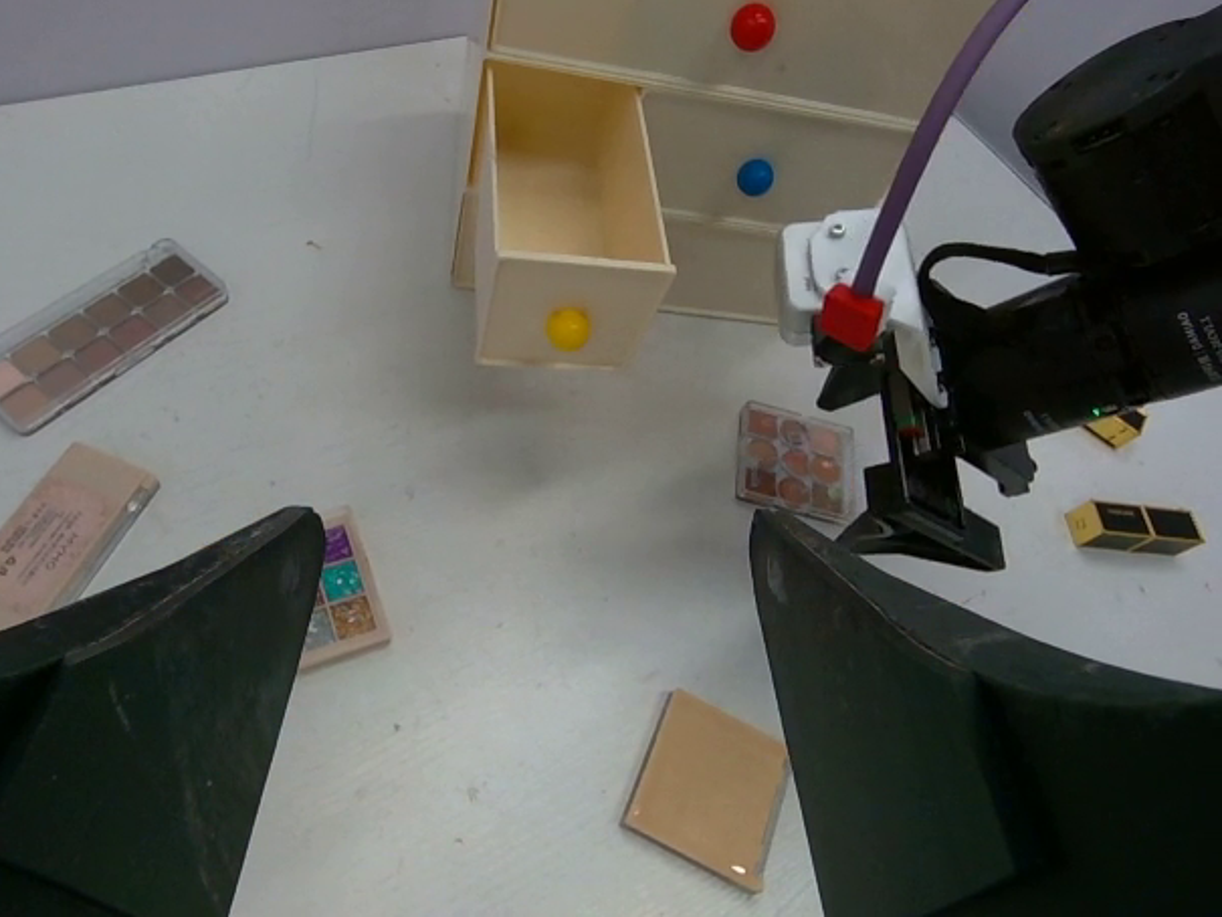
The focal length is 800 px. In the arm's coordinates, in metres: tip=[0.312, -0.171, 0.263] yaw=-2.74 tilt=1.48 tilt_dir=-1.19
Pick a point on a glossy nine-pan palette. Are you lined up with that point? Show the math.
Glossy nine-pan palette: pixel (796, 457)
Spot straight below the gripper: (429, 780)
Offset right in the image ≈ 0.200 m
Offset up in the image ≈ 0.188 m
Image right, in the arm's axes = (cos(yaw), sin(yaw)) = (cos(-2.74), sin(-2.74)) = (-0.920, -0.391)
Image up, in the arm's axes = (-sin(yaw), cos(yaw)) = (0.391, -0.920)
Move = offset right × image right + offset up × image up = 0.200 × (-0.920, -0.391) + 0.188 × (0.391, -0.920) = (-0.110, -0.251) m
Target = tip + move = (0.312, -0.171) + (-0.110, -0.251) = (0.202, -0.422) m
Length of the move = √((-0.110)² + (-0.251)²) = 0.274 m
Lined up (within 0.02 m)? 0.274 ≥ 0.02, so no
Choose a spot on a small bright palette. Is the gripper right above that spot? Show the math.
Small bright palette: pixel (340, 584)
Spot straight below the gripper: (429, 780)
Offset right in the image ≈ -0.051 m
Offset up in the image ≈ 0.086 m
Image right, in the arm's axes = (cos(yaw), sin(yaw)) = (cos(-2.74), sin(-2.74)) = (-0.920, -0.391)
Image up, in the arm's axes = (-sin(yaw), cos(yaw)) = (0.391, -0.920)
Move = offset right × image right + offset up × image up = -0.051 × (-0.920, -0.391) + 0.086 × (0.391, -0.920) = (0.081, -0.059) m
Target = tip + move = (0.312, -0.171) + (0.081, -0.059) = (0.393, -0.230) m
Length of the move = √(0.081² + (-0.059)²) = 0.100 m
Lined up (within 0.02 m)? 0.100 ≥ 0.02, so no
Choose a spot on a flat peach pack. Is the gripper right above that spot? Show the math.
Flat peach pack: pixel (41, 544)
Spot straight below the gripper: (429, 780)
Offset right in the image ≈ -0.185 m
Offset up in the image ≈ 0.089 m
Image right, in the arm's axes = (cos(yaw), sin(yaw)) = (cos(-2.74), sin(-2.74)) = (-0.920, -0.391)
Image up, in the arm's axes = (-sin(yaw), cos(yaw)) = (0.391, -0.920)
Move = offset right × image right + offset up × image up = -0.185 × (-0.920, -0.391) + 0.089 × (0.391, -0.920) = (0.205, -0.010) m
Target = tip + move = (0.312, -0.171) + (0.205, -0.010) = (0.517, -0.181) m
Length of the move = √(0.205² + (-0.010)²) = 0.205 m
Lined up (within 0.02 m)? 0.205 ≥ 0.02, so no
